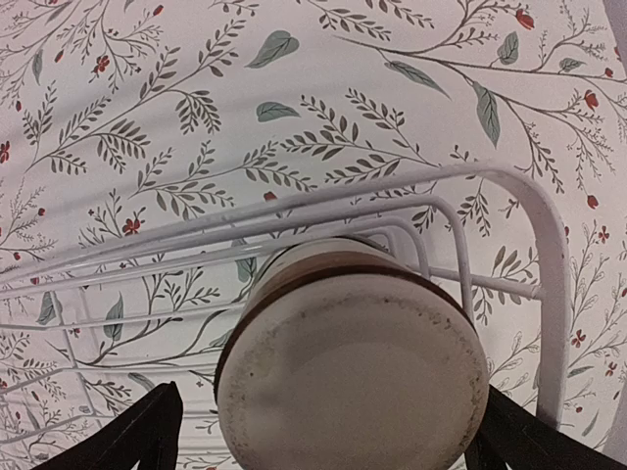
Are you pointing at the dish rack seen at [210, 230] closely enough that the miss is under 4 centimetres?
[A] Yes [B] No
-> [B]
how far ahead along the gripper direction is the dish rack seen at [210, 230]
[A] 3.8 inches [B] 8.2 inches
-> [A]
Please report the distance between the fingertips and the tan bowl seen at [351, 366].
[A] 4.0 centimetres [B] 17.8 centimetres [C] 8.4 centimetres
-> [A]
